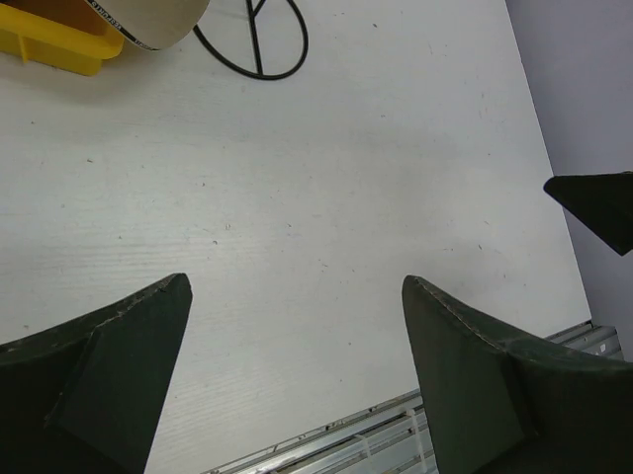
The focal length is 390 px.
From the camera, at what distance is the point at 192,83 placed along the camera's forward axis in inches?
14.88

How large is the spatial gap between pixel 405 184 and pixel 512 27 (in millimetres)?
572

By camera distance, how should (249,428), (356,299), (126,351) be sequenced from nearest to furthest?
(126,351), (249,428), (356,299)

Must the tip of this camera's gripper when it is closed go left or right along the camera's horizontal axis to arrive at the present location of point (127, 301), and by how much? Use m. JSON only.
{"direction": "left", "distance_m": 0.047}

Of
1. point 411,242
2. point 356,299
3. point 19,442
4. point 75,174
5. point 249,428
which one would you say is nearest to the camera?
point 19,442

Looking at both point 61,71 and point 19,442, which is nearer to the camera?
point 19,442

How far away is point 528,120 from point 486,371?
776mm

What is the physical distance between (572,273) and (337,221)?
1.666ft

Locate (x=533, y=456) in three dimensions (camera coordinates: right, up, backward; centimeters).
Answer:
(3.9, -3.8, -6.7)

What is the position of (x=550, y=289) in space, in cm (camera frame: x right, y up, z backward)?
(39.8, -8.1, -63.5)

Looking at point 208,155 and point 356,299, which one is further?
point 356,299

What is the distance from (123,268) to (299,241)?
6.64 inches

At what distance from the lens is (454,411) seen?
97 mm

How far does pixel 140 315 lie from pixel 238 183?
28.5cm

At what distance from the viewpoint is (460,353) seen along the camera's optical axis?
92 millimetres

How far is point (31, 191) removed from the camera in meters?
0.291

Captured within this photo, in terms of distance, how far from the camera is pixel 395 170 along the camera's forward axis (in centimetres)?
50.0

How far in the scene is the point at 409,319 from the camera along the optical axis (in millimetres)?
140

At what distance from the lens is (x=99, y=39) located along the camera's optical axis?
280 mm

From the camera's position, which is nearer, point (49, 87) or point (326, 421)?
point (49, 87)

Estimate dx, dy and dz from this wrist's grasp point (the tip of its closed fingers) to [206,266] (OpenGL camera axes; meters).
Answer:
(-0.087, -0.006, -0.200)

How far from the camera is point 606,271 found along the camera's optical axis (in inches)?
27.63

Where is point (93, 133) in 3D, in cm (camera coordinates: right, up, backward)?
(-18.0, 9.0, -32.2)

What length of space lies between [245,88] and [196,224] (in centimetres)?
16.1

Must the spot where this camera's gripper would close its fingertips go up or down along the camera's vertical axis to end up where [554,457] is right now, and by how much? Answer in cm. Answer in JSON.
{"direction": "down", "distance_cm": 1.8}

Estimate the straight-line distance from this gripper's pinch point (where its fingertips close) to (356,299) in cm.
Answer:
28.7

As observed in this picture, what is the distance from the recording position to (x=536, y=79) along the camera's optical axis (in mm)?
775
